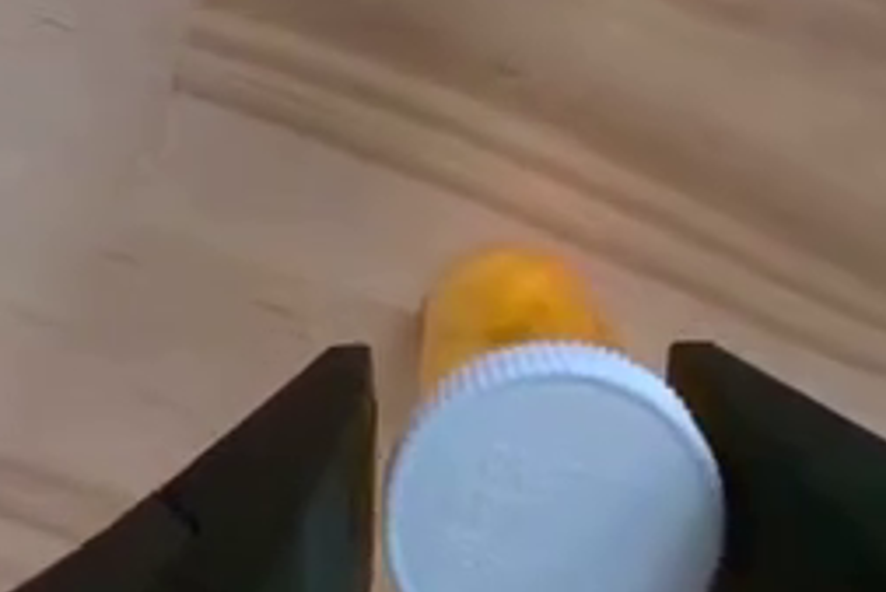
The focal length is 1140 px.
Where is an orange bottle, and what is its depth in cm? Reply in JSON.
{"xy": [499, 306], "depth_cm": 13.4}
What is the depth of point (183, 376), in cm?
14.8
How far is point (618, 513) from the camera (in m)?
0.085
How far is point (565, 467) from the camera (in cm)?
8.4
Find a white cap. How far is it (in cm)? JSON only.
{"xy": [551, 513], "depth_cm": 8.5}
